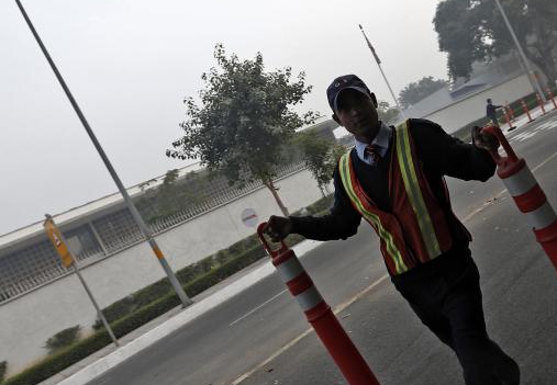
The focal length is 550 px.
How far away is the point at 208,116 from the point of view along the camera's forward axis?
21.9 metres

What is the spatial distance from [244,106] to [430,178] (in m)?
19.4

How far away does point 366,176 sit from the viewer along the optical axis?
2.56 m

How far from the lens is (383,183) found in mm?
2506

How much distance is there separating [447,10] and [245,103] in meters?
41.7

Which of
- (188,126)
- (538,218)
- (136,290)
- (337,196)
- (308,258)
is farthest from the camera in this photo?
(136,290)

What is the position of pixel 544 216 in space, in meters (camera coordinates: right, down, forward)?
(1.13, 0.10, 2.20)

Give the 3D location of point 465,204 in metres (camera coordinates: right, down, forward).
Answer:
(3.86, 0.24, 10.93)

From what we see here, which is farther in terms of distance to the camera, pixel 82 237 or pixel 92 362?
pixel 82 237

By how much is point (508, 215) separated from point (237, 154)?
570 inches

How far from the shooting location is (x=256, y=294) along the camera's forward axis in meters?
13.8

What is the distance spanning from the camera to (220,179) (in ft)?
103

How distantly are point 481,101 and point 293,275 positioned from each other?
46562 millimetres

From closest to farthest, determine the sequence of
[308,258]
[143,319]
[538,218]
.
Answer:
[538,218] → [308,258] → [143,319]

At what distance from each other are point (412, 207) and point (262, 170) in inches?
776

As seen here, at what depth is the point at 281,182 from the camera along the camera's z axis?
32.5 m

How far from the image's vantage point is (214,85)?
22.2m

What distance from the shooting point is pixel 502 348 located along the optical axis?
3.73 metres

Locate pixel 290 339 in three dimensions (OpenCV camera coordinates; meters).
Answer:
(0.17, 1.94, 7.21)

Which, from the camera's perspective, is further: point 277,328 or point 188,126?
point 188,126

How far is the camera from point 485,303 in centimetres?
470

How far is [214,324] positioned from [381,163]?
10156 mm
